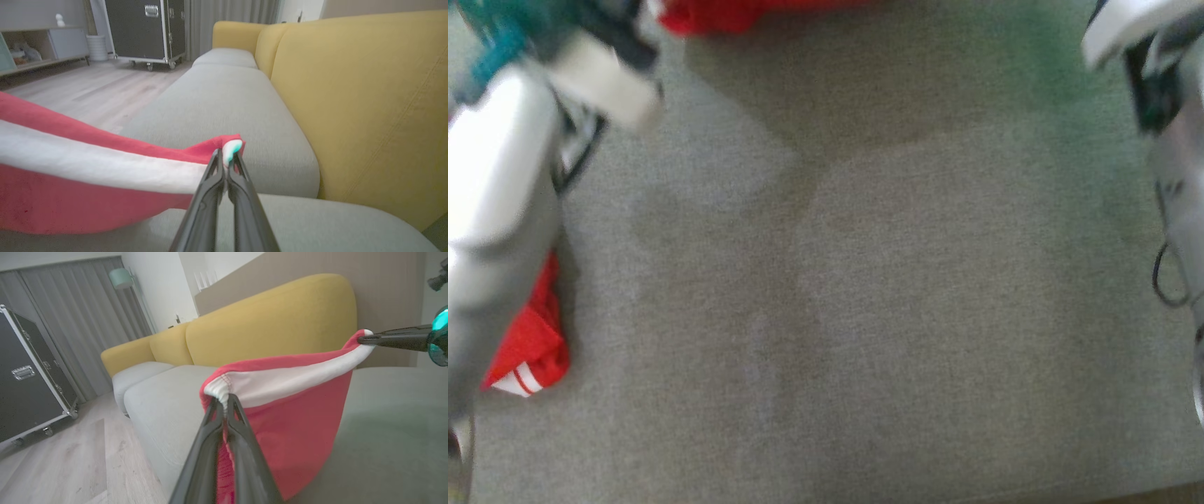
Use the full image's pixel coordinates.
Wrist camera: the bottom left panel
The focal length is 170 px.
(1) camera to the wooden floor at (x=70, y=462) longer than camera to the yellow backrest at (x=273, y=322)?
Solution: yes
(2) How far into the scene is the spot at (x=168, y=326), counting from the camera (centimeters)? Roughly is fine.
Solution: The spot at (x=168, y=326) sits about 244 cm away.
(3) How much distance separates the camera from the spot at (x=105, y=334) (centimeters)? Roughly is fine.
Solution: Depth: 276 cm.
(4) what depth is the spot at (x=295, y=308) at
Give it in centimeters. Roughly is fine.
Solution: Roughly 61 cm from the viewpoint.
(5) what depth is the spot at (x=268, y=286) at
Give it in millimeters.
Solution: 994 mm or so.
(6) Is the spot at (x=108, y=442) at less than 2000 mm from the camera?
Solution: yes
